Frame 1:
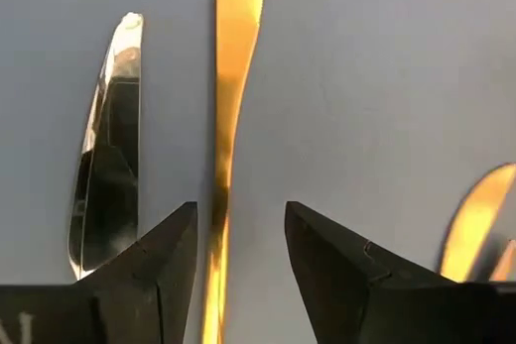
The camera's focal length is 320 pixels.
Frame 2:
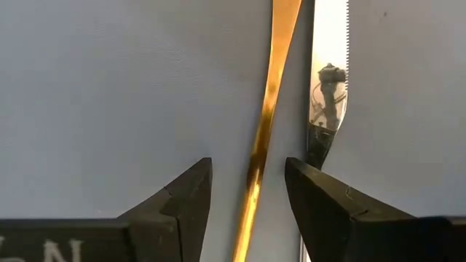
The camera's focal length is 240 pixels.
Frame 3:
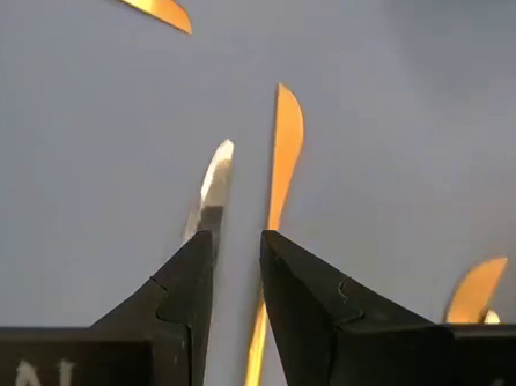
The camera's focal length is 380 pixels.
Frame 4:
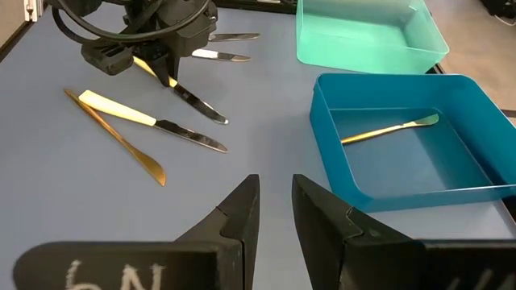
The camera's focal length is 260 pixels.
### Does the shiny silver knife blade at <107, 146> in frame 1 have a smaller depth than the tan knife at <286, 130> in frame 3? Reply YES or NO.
YES

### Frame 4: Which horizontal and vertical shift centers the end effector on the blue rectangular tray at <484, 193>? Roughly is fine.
right 26 cm / down 11 cm

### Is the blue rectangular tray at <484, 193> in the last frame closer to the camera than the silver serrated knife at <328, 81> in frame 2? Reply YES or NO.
NO

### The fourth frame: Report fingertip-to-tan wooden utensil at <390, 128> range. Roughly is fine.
35 cm

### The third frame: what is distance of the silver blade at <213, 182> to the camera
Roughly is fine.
22 cm

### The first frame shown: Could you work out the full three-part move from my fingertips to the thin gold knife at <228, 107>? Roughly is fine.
left 1 cm / up 3 cm / forward 2 cm

